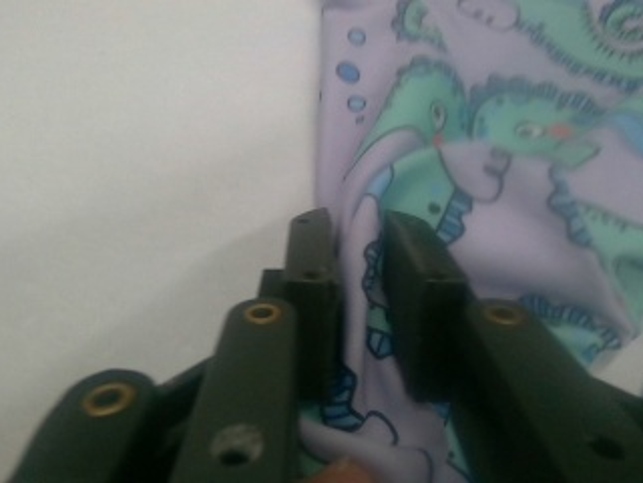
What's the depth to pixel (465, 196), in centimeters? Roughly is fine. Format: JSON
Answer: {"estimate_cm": 11}
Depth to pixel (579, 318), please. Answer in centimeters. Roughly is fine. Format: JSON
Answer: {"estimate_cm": 10}
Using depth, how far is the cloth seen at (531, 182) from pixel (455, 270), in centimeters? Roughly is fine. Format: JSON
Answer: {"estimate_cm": 5}
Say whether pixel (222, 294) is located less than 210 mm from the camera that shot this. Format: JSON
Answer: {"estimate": true}
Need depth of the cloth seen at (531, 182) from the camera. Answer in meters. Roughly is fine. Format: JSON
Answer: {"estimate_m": 0.12}
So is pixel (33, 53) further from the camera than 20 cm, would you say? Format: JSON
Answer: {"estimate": false}
